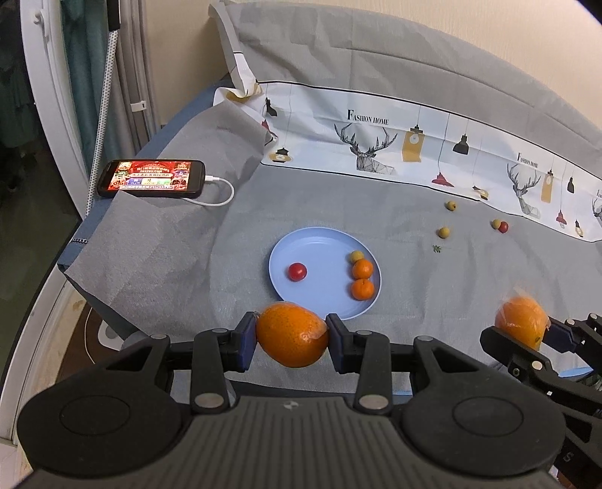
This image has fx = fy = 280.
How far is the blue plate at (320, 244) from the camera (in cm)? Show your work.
Physical span ≈ 20.3 cm
Edge pixels: (272, 248), (379, 295)
Span in the image = √((379 - 272)² + (295 - 248)²) = 117 px
Depth = focal length × physical span / span in the image = 280 × 20.3 / 117 = 48.6 cm
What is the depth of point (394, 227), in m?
0.597
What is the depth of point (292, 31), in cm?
57.8
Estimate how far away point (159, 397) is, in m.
0.057
